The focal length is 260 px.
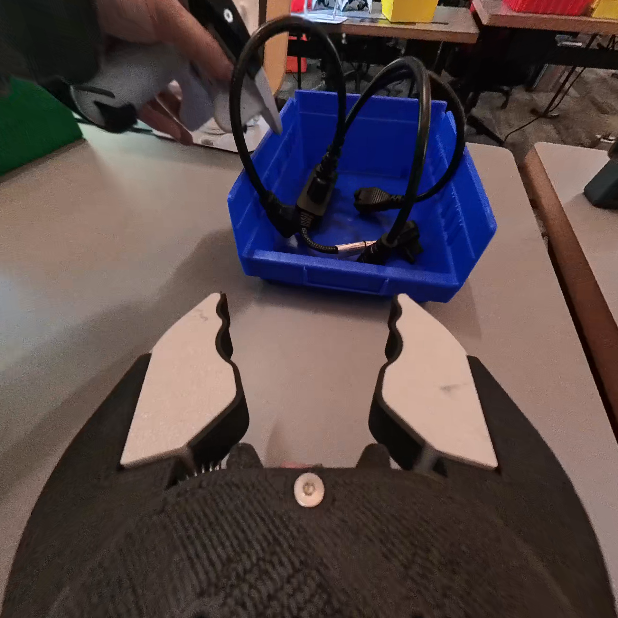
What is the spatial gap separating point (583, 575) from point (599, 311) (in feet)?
1.14

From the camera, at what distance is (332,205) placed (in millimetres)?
382

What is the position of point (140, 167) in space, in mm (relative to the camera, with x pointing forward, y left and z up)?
(435, 283, 237)

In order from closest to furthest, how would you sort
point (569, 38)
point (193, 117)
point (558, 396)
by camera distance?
1. point (558, 396)
2. point (193, 117)
3. point (569, 38)

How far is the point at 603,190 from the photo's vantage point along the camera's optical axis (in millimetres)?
353

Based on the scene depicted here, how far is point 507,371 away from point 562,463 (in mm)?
73

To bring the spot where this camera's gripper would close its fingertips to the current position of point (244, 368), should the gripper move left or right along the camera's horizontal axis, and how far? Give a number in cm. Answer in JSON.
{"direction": "left", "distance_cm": 5.9}

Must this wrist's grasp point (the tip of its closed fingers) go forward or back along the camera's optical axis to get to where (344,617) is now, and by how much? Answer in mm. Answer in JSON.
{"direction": "back", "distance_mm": 108}

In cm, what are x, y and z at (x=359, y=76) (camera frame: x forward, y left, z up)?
(244.6, -47.5, 219.1)

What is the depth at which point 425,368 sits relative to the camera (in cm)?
8.2

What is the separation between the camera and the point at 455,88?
151.8 centimetres

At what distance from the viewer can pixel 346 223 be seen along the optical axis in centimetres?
35.7

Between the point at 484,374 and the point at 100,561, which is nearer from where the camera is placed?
the point at 100,561

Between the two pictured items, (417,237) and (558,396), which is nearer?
(558,396)

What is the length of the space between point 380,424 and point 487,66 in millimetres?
2261

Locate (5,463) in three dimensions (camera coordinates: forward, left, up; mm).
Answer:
(188, 220, -112)

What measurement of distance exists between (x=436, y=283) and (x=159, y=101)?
29.7 cm

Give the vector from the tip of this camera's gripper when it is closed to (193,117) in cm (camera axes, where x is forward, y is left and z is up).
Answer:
(10.9, 11.3, 17.9)

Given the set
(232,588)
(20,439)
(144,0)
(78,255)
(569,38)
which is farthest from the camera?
(569,38)

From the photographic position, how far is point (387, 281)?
0.24 meters

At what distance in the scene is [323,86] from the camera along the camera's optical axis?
2684 mm

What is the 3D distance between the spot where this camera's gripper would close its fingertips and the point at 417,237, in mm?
211

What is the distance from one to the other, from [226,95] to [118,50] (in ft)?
0.23

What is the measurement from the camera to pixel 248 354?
242 millimetres

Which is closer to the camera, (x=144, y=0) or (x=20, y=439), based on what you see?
(x=144, y=0)

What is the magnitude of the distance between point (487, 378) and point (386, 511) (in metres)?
0.05

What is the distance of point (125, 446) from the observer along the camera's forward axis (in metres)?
0.06
